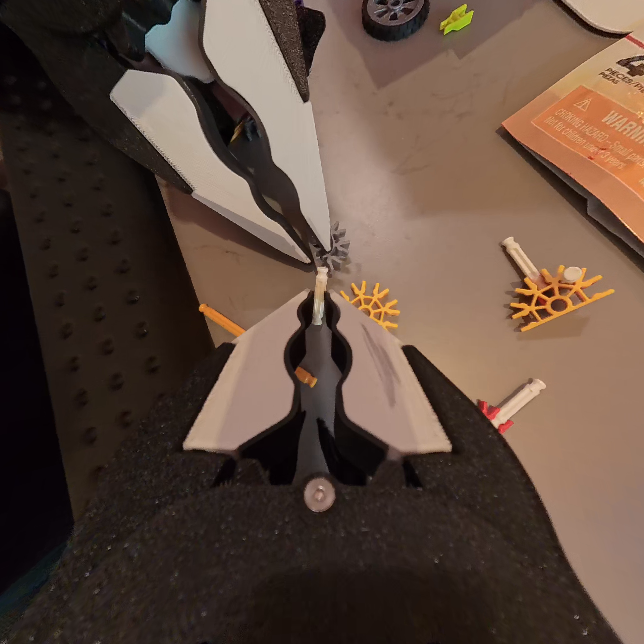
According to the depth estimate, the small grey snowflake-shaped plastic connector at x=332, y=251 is 15.8 centimeters from the camera.
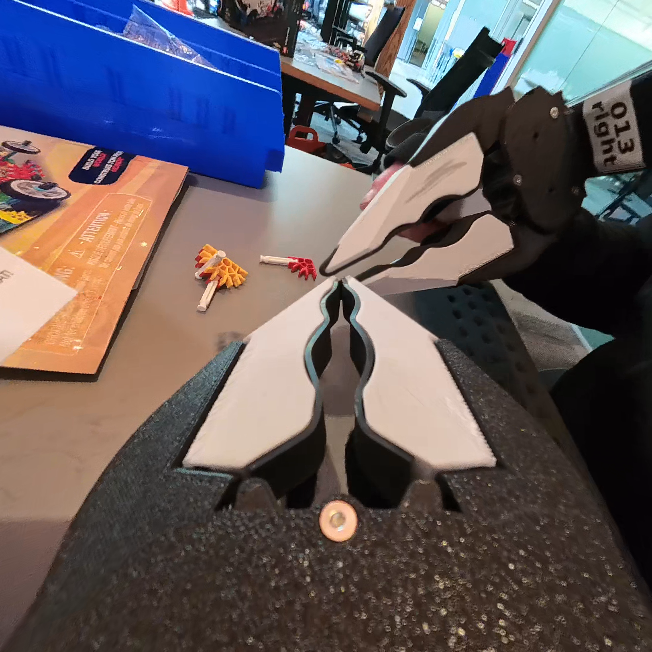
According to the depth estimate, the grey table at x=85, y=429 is 16.5 centimeters from the camera.
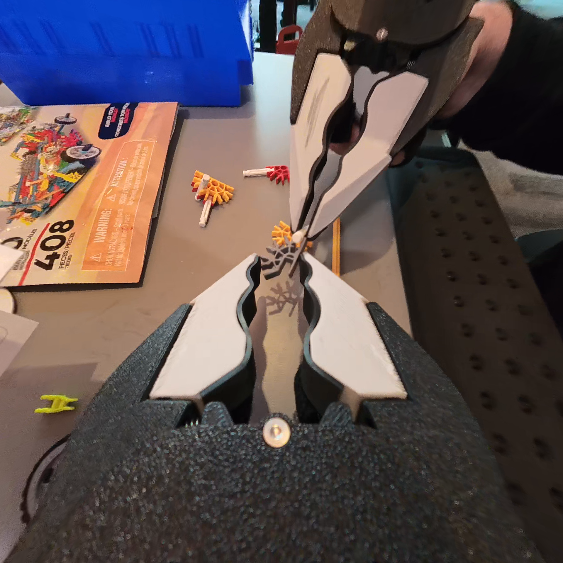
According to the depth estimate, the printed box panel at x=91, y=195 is 21.1 centimeters from the camera.
